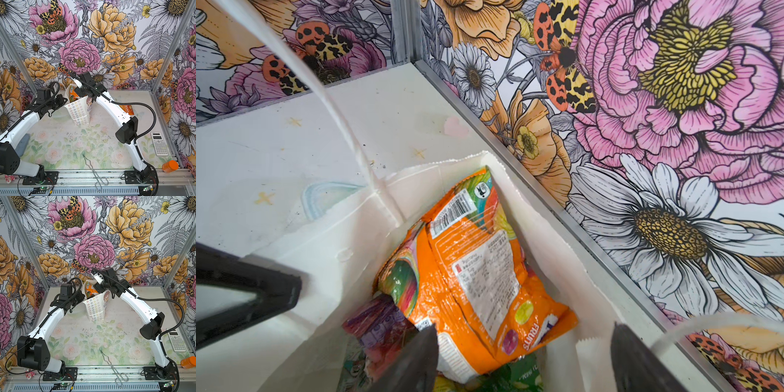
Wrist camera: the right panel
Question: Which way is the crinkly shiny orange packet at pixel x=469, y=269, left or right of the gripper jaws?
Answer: left

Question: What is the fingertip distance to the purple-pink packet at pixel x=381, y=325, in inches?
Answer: 5.7in

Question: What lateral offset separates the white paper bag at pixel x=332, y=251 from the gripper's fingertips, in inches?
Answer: 4.1in left

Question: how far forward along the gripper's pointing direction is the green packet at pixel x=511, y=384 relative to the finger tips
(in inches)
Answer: 2.2in

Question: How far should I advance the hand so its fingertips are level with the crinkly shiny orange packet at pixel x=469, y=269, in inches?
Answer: 2.6in

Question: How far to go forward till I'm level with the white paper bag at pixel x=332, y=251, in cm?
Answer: 4.8cm

